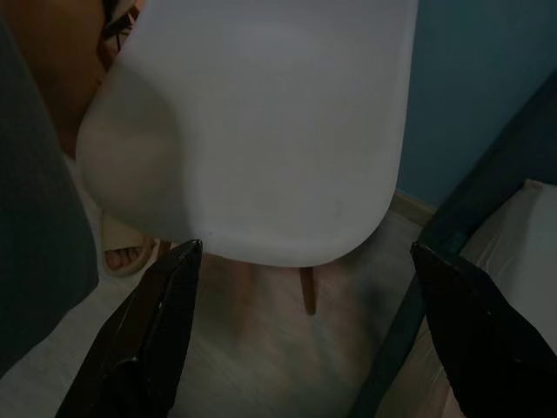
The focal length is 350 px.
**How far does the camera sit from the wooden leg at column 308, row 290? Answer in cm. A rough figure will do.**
roughly 78cm

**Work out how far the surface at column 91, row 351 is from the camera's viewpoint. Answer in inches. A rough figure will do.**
roughly 3in

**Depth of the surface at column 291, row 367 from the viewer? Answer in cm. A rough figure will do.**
roughly 77cm

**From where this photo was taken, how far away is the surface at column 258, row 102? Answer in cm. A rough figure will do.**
roughly 54cm

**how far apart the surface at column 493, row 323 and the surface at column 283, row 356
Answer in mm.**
roughly 769mm

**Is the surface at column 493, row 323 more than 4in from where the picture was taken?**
no

